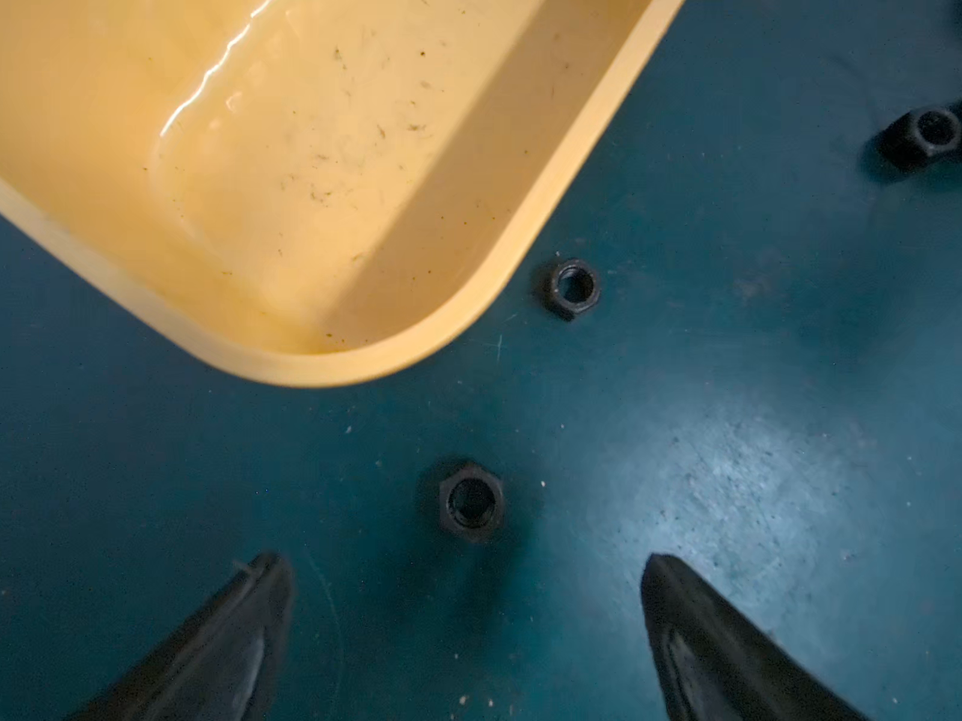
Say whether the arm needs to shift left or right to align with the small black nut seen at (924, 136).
I'm going with right.
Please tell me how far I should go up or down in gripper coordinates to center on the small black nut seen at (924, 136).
The gripper should go 8.7 cm up.
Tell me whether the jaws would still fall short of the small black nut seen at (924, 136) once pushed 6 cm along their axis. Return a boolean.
true
